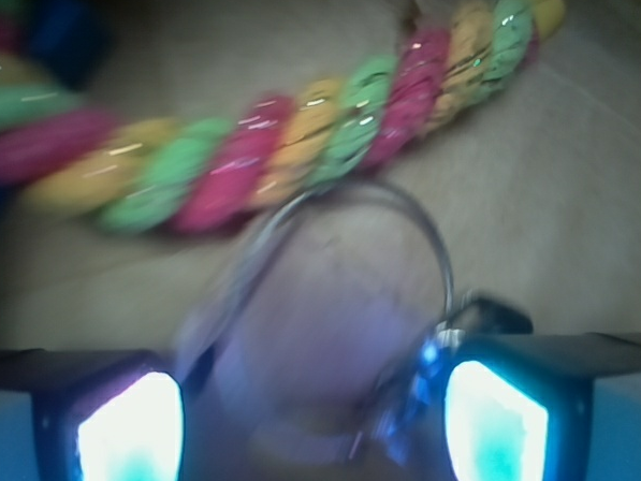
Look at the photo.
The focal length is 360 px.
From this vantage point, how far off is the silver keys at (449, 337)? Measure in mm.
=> Estimated at 75 mm.
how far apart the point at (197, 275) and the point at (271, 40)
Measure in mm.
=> Just about 53 mm.
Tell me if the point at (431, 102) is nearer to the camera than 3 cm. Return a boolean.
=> False
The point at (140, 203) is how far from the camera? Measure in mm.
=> About 55 mm from the camera.
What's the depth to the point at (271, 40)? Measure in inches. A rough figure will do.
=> It's 3 in away.
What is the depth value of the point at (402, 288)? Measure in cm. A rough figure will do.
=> Close to 8 cm.
